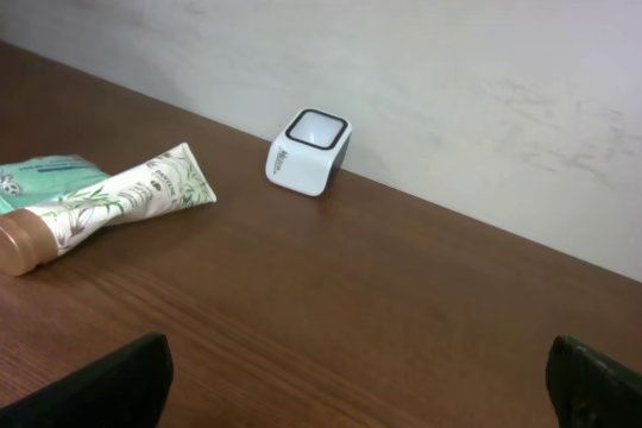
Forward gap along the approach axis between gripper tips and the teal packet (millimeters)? 260 millimeters
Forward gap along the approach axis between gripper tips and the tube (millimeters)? 256 millimeters
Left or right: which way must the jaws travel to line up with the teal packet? left
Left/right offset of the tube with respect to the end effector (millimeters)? 228 millimeters left
